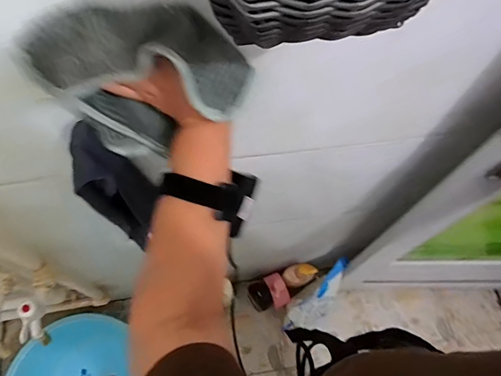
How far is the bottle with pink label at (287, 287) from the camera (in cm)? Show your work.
Endpoints: (251, 303), (318, 269)
Actual size: about 23.9 cm
Size in pixels = sqrt((318 - 251)^2 + (303 - 269)^2) = 75 px
Focal length: about 370 px
Distance from the camera = focal length * actual size / size in pixels = 370 * 23.9 / 75 = 117.9 cm
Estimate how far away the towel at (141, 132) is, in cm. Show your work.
Endpoints: (22, 34), (167, 170)
Actual size: about 19.0 cm
Size in pixels = sqrt((167 - 22)^2 + (170 - 34)^2) = 199 px
Distance from the camera = focal length * actual size / size in pixels = 370 * 19.0 / 199 = 35.3 cm
